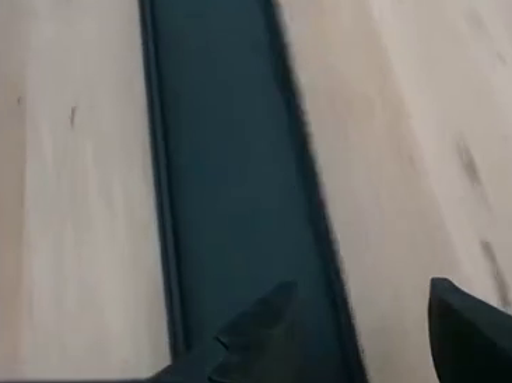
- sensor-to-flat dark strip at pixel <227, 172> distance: 16 cm
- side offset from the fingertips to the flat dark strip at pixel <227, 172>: Left by 4 cm
